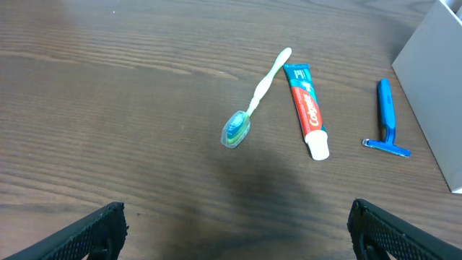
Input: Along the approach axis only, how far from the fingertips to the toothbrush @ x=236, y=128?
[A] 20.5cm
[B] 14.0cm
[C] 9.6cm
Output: [B] 14.0cm
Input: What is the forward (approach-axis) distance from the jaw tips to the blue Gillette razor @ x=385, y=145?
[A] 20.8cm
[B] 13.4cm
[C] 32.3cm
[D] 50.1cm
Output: [B] 13.4cm
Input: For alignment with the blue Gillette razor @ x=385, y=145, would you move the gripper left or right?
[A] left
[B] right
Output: [B] right
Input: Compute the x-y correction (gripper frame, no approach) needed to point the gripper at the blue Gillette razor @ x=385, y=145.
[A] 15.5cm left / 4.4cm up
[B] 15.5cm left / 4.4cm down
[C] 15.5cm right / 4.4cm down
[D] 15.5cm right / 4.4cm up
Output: [C] 15.5cm right / 4.4cm down
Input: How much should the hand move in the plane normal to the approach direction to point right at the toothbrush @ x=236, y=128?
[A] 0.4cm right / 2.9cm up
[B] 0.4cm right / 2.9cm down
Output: [B] 0.4cm right / 2.9cm down
